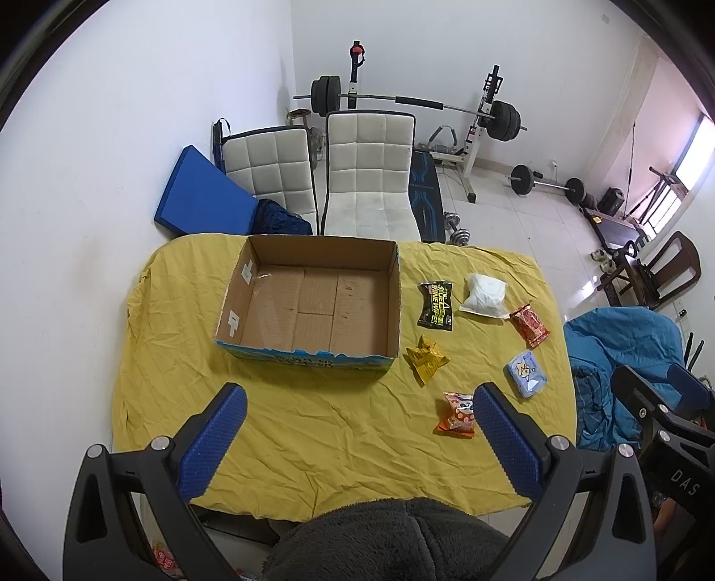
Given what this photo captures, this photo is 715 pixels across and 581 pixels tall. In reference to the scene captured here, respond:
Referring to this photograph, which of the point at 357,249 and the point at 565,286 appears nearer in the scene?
the point at 357,249

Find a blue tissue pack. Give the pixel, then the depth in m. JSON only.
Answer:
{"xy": [526, 373], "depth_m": 0.497}

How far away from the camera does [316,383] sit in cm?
50.7

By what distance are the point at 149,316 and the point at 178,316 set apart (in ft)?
0.31

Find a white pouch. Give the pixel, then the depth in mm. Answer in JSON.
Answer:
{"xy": [486, 295], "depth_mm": 571}

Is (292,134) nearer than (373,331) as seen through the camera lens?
No

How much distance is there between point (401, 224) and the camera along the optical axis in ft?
3.70

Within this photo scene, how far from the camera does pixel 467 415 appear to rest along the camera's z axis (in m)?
0.45

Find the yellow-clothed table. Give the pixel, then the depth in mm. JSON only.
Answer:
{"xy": [313, 429], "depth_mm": 463}

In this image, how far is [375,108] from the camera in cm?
167.2

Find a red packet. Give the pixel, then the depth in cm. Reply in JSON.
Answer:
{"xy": [530, 325], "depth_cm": 55.8}

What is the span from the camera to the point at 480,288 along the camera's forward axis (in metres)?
0.58

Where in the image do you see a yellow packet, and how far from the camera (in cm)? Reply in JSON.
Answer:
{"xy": [426, 359], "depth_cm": 51.3}

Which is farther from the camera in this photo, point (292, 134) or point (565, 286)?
point (565, 286)

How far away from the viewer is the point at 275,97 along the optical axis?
1316 millimetres

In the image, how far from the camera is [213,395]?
47.1 centimetres

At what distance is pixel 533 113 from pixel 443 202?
4.090ft

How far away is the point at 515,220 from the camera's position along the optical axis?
71.68 inches

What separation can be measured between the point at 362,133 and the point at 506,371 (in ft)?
3.38

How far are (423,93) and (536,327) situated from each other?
6.378ft

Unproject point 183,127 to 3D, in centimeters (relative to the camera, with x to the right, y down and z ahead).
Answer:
(-57.1, -57.9, 62.6)

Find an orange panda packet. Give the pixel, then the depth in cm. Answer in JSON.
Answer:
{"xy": [458, 414], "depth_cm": 45.1}

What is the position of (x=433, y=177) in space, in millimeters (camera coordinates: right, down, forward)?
(517, -864, 1689)
